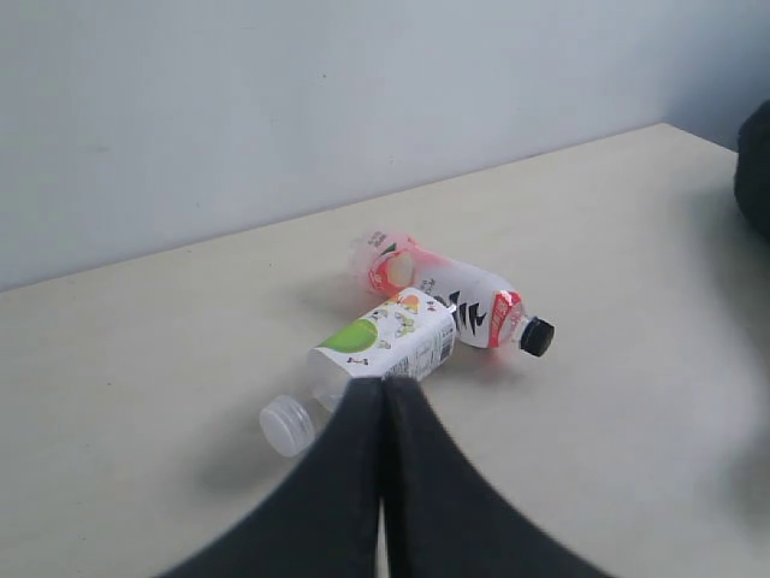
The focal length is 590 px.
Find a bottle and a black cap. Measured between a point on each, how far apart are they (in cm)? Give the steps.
Bottle: pixel (389, 264), depth ≈ 55.0 cm
Black cap: pixel (538, 331), depth ≈ 49.9 cm
Difference across the image ≈ 13.7 cm
Depth difference = 55.0 − 49.9 = 5.1 cm
Straight-line distance = √(difference across the image² + depth difference²) = √(13.7² + 5.1²) = 14.6 cm
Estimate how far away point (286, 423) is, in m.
0.41
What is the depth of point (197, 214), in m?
0.65
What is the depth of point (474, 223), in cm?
71.4
